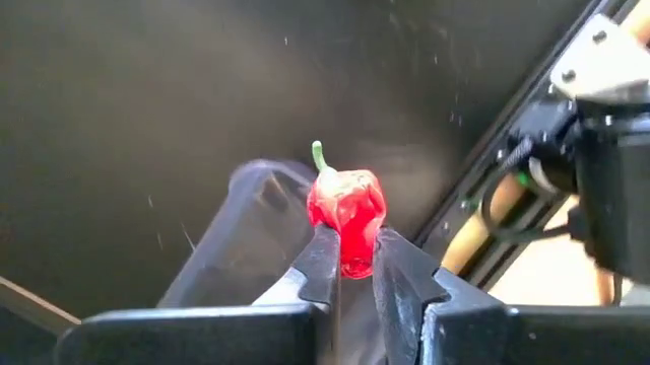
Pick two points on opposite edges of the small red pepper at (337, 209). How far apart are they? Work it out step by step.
Physical span ≈ 2.7 cm
Edge pixels: (307, 207), (386, 214)
Apparent span = √((386 - 307)² + (214 - 207)²) = 79 px
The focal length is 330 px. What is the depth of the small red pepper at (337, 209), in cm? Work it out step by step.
Distance = focal length · physical span / apparent span = 330 · 2.7 / 79 = 11.3 cm
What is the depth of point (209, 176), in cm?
27.2
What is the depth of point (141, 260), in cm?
29.4
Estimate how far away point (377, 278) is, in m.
0.10
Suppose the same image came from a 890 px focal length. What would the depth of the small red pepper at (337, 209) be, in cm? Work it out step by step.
Distance = focal length · physical span / apparent span = 890 · 2.7 / 79 = 30.4 cm
